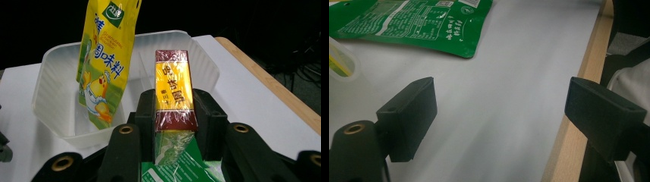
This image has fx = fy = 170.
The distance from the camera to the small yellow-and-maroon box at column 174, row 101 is 94 mm.
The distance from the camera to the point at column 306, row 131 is 274 mm.
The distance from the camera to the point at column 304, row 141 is 262 mm.
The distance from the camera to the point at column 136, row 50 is 304 mm.
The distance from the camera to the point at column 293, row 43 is 1206 mm.
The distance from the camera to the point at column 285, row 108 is 304 mm.
